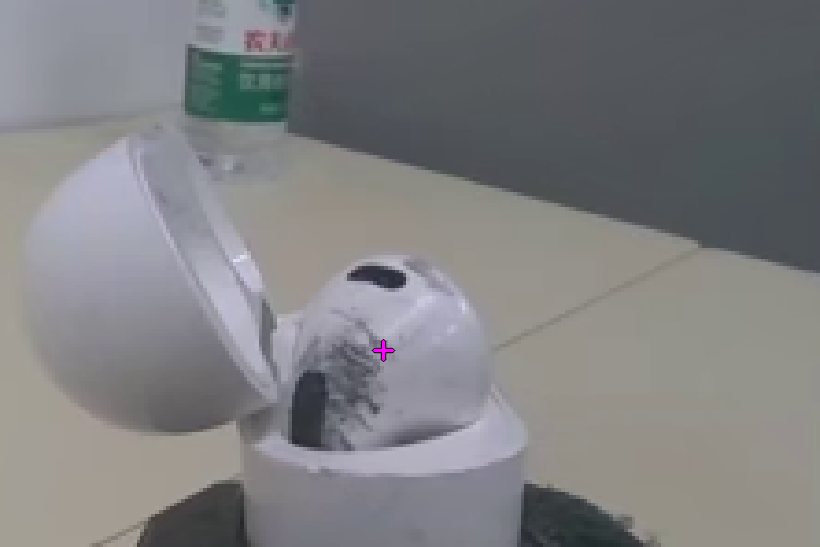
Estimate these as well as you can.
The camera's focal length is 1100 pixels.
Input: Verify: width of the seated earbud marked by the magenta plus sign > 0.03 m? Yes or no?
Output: No
